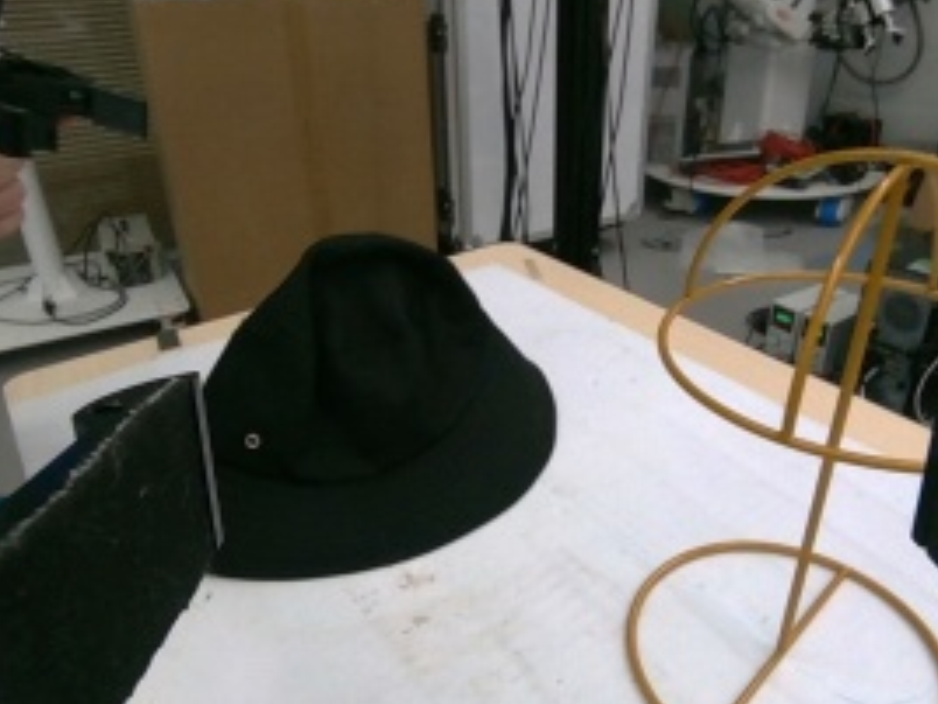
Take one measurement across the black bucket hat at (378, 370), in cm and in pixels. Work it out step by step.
True size ≈ 20.6 cm
Endpoints: (373, 235), (386, 560)
Size in pixels = √((386 − 373)² + (560 − 235)²) = 325 px
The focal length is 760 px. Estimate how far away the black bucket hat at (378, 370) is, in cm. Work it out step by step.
Distance = focal length × true size / size in pixels = 760 × 20.6 / 325 = 48.2 cm
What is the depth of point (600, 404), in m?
0.61
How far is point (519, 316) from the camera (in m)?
0.75
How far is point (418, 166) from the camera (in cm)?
232.9
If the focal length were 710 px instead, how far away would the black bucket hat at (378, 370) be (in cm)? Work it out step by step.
Distance = focal length × true size / size in pixels = 710 × 20.6 / 325 = 45.0 cm
